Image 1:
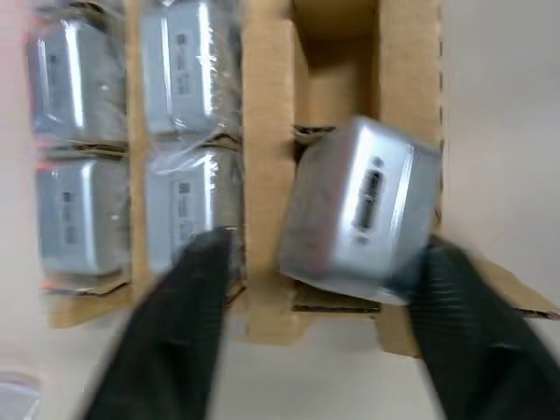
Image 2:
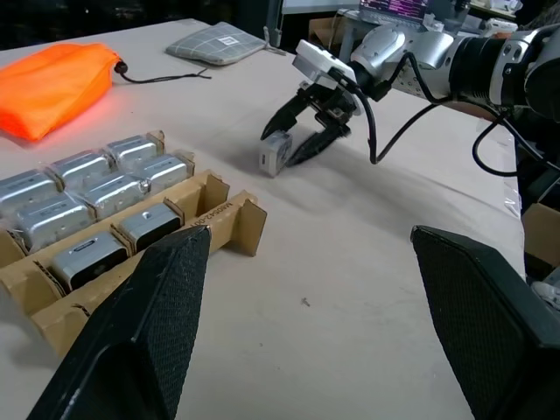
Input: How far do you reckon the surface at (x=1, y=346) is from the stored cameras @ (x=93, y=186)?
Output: 12 cm
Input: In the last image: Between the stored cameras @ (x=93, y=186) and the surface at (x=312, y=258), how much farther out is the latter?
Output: 5 cm
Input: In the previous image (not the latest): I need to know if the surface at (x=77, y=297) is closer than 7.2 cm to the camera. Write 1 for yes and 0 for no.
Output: 0
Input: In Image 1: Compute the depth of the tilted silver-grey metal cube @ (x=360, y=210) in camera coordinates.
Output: 8 cm
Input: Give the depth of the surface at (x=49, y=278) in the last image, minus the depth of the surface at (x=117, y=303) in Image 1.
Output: 8 cm
